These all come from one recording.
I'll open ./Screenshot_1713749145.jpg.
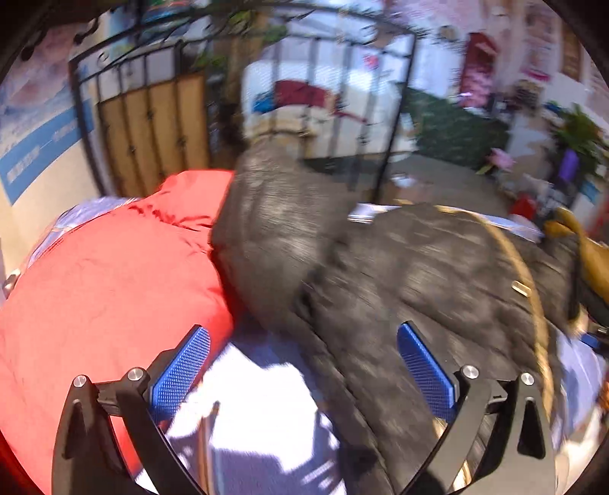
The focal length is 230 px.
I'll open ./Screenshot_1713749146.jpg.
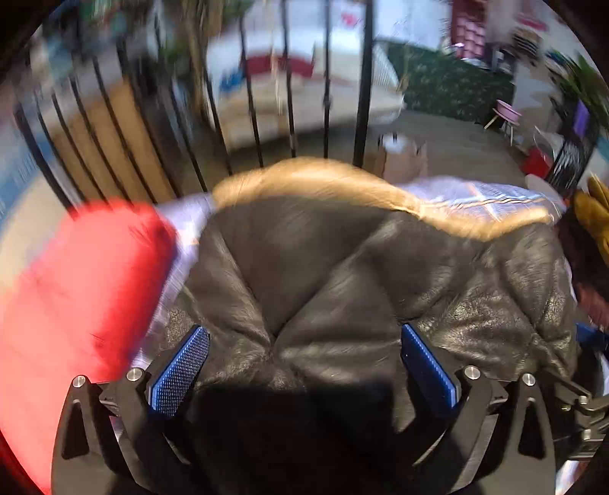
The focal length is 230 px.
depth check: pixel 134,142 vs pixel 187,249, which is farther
pixel 134,142
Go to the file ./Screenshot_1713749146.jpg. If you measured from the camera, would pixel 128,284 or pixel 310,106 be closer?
pixel 128,284
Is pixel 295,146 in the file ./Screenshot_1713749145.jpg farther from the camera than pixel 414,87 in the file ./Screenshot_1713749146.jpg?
no
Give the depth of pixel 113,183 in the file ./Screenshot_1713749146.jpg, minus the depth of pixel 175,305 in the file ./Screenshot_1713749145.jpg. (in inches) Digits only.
17.7
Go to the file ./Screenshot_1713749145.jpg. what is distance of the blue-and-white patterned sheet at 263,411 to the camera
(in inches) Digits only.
7.8
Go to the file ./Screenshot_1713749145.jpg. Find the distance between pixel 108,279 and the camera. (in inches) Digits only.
6.5
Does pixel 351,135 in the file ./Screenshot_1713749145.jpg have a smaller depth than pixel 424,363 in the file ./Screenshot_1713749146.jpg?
no
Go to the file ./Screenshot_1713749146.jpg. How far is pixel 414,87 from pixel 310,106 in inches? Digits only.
54.1
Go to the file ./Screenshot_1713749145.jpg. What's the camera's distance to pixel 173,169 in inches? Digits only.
29.0
